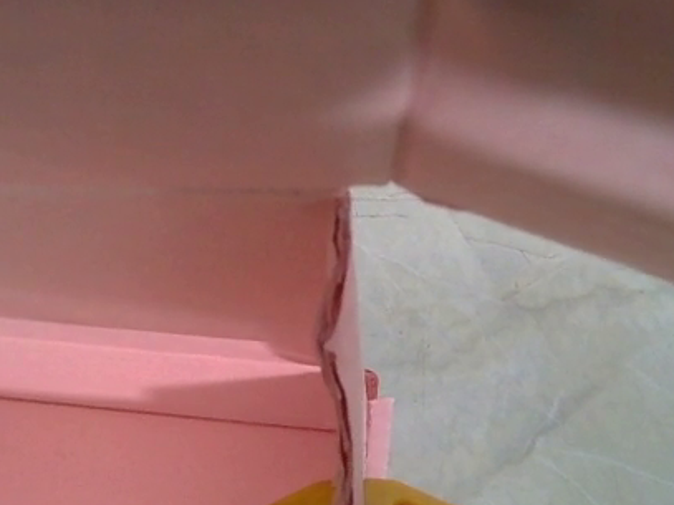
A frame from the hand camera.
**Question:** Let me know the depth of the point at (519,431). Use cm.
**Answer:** 17.5

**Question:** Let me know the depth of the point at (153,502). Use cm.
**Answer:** 17.0

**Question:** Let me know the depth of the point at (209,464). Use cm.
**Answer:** 17.4

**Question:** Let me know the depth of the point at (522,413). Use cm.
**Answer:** 17.7

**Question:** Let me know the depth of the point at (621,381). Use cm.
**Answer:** 18.0

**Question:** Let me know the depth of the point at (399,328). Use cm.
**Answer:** 18.9

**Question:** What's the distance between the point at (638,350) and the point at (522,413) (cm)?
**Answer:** 4.0

